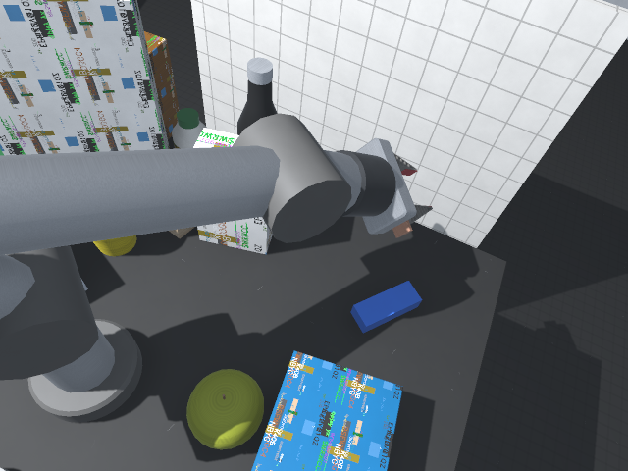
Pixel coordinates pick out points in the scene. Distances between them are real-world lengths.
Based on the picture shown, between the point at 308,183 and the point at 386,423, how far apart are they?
0.886 feet

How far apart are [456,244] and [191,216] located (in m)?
0.48

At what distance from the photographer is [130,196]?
0.32m

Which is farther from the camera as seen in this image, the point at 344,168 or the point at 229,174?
the point at 344,168

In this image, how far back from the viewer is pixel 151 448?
50.4 cm

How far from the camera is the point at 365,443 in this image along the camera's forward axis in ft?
1.50

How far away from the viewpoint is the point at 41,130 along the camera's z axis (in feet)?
1.83

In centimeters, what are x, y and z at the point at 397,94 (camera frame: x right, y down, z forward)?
(16.5, -27.4, 87.0)

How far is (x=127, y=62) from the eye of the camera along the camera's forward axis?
0.51 metres

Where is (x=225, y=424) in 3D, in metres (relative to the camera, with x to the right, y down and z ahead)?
(-0.089, 0.190, 0.460)

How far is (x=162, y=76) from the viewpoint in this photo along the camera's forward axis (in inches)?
27.08

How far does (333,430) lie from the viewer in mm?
462

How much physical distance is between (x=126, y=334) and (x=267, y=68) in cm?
35.3

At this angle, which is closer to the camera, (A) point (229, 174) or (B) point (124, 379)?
(A) point (229, 174)

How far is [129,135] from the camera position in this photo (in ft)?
1.94

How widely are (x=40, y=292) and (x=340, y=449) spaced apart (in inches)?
12.10
